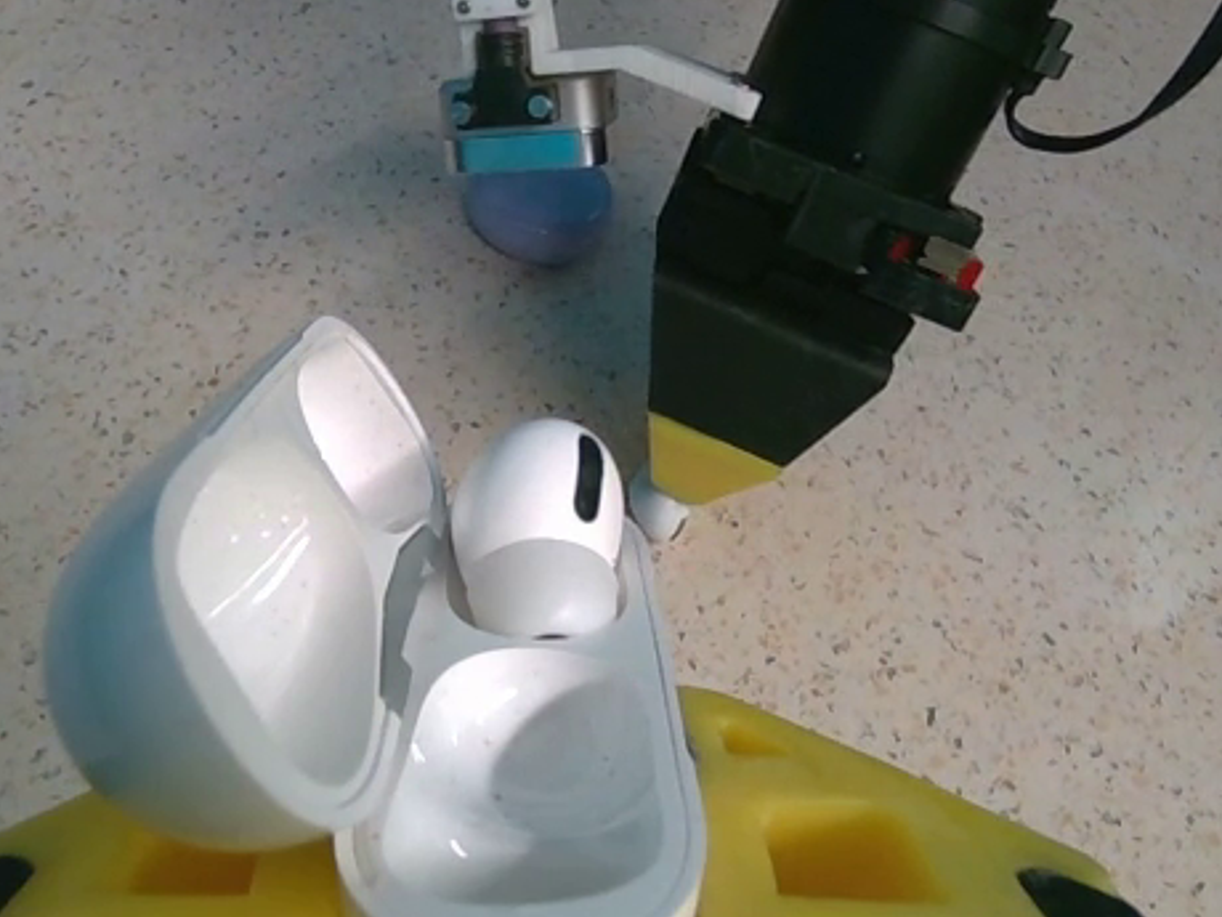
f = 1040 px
### Which is the closer of the two, the white charging case or the earbud?
The white charging case

### Distance of the lid from the lens, in centimeters?
5.4 cm

### For my lab report, what is the width of the earbud, in centimeters?
1.4 cm

### How far does the lid seen at column 213, row 647 sit from the white charging case seen at column 272, row 673, in centimeters?
0.6 cm

